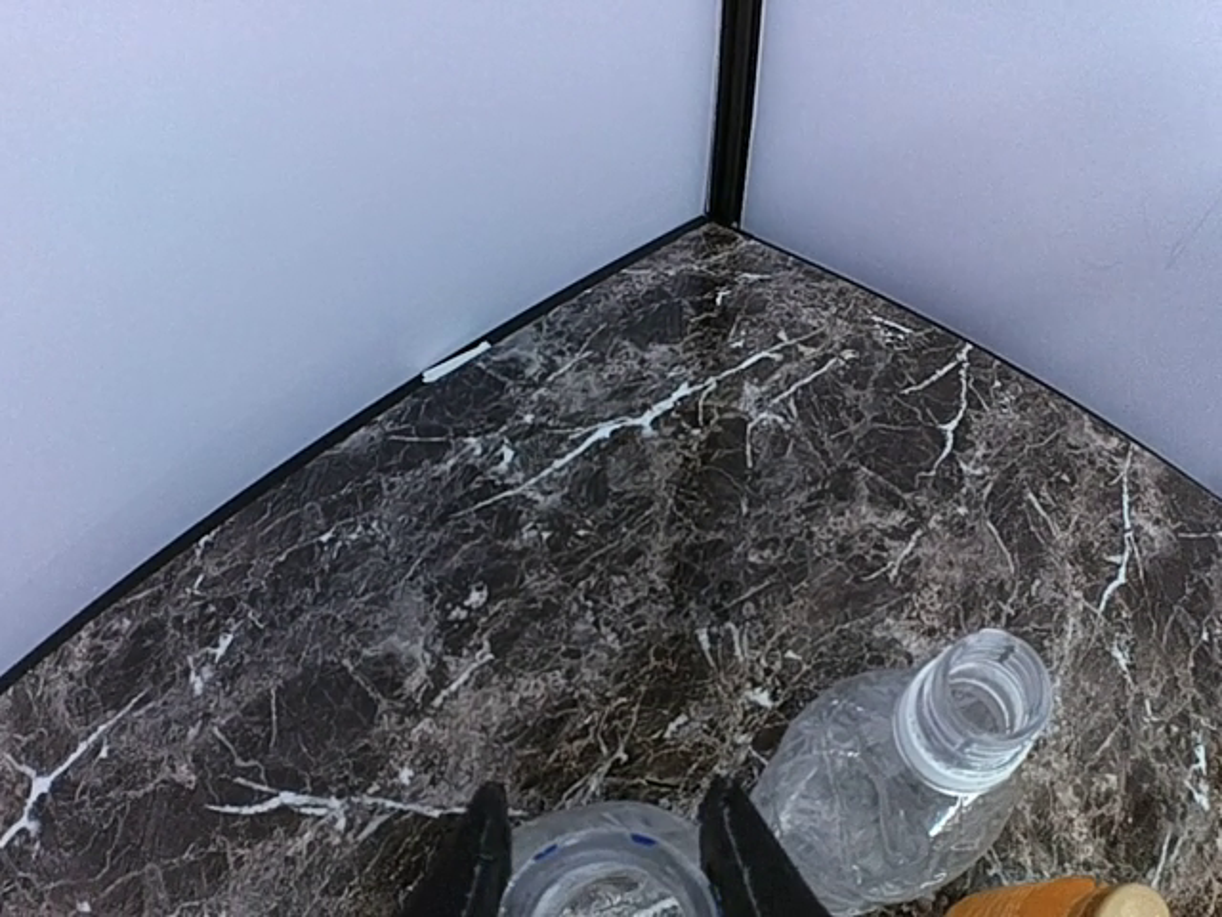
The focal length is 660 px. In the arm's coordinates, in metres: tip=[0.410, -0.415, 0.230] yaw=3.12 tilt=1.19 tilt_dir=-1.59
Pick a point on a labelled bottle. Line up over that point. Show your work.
Labelled bottle: at (884, 793)
Where the gripper would land: (608, 915)
Error right in the image ≈ 0.063 m
Error up in the image ≈ 0.008 m
Image right, in the arm's axes = (cos(yaw), sin(yaw)) = (cos(3.12), sin(3.12)) = (-1.000, 0.022)
Image up, in the arm's axes = (-sin(yaw), cos(yaw)) = (-0.022, -1.000)
Move = error right · image right + error up · image up = 0.063 · (-1.000, 0.022) + 0.008 · (-0.022, -1.000) = (-0.063, -0.007) m
Target = tip + move = (0.410, -0.415) + (-0.063, -0.007) = (0.347, -0.422) m
Length of the move = √((-0.063)² + (-0.007)²) = 0.063 m
Lined up before the move (within 0.02 m)? 0.063 ≥ 0.02, so no
